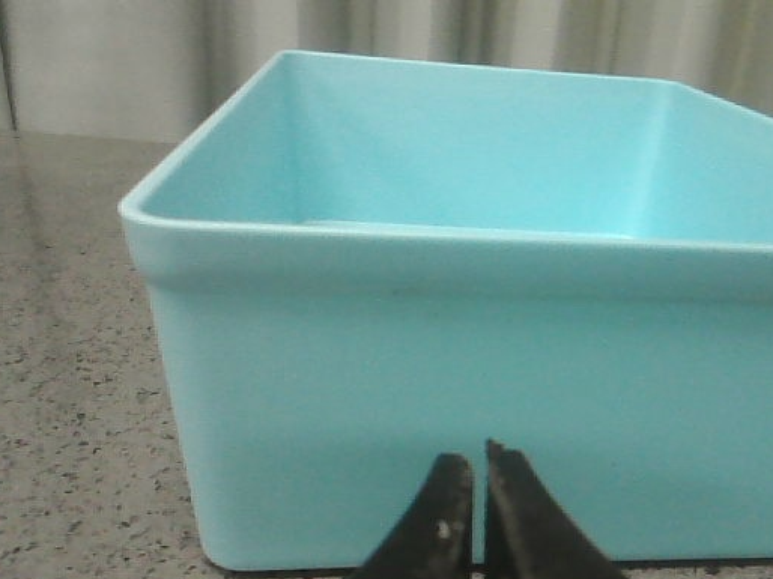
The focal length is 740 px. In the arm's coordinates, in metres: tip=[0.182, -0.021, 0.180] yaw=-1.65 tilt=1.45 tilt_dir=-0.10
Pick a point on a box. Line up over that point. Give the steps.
Box: pixel (645, 284)
Where the gripper would land: below the picture
Error right in the picture: about 0.037 m
Error up in the picture: about 0.066 m
Picture right, in the arm's axes = (cos(yaw), sin(yaw)) = (cos(-1.65), sin(-1.65)) = (-0.079, -0.997)
Picture up, in the arm's axes = (-sin(yaw), cos(yaw)) = (0.997, -0.079)
Move = error right * picture right + error up * picture up = 0.037 * (-0.079, -0.997) + 0.066 * (0.997, -0.079) = (0.063, -0.042) m
Goal = tip + move = (0.182, -0.021) + (0.063, -0.042) = (0.245, -0.063) m
Length of the move = sqrt(0.063^2 + (-0.042)^2) = 0.076 m
Lined up before the move (within 0.02 m)? 0.076 >= 0.02, so no
